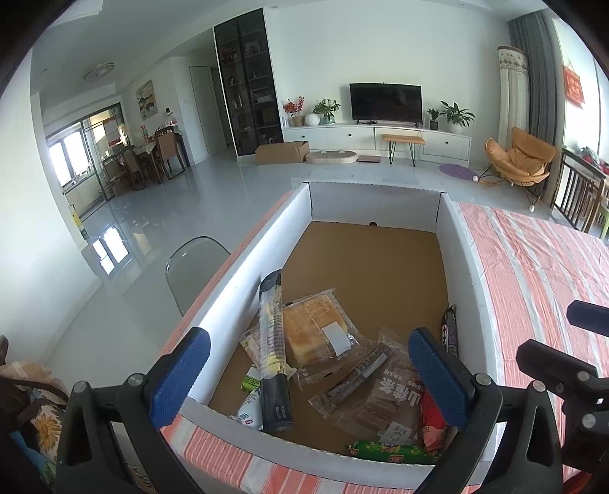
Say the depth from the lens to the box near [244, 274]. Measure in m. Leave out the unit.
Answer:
0.304
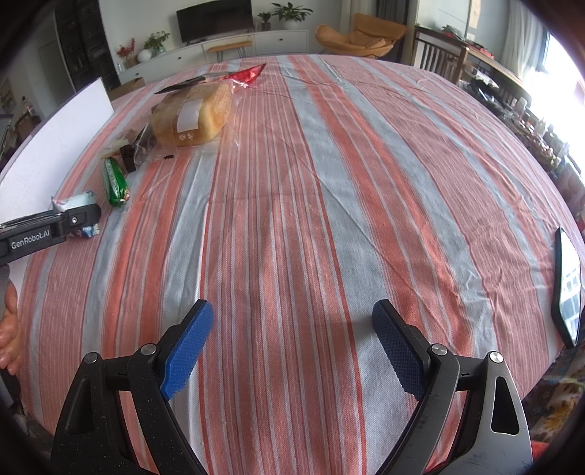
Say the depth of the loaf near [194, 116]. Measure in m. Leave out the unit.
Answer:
0.164
